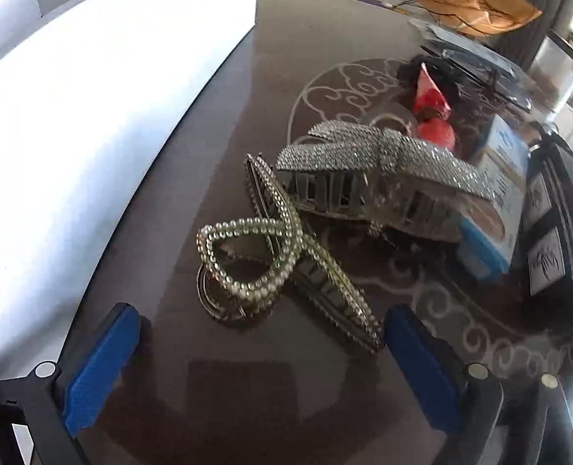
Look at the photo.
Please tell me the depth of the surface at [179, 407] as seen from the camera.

Maybe 3.7 inches.

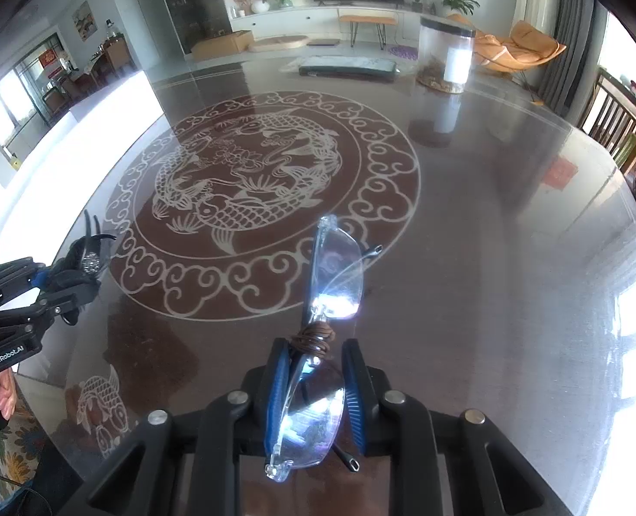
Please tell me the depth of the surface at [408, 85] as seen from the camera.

Maybe 12.9 inches.

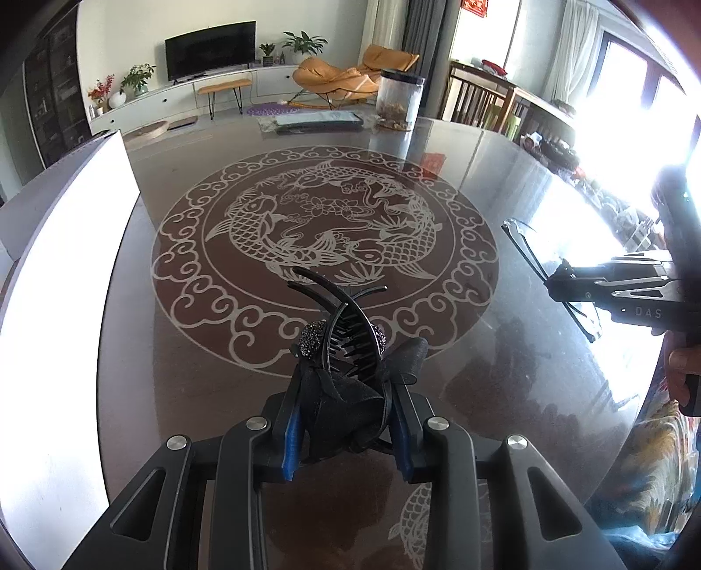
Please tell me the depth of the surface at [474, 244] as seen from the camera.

Maybe 10.0 inches.

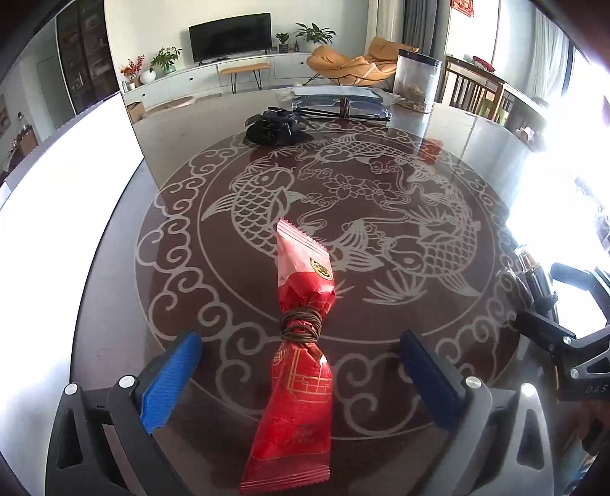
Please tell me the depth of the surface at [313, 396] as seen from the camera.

Maybe 3.0 inches.

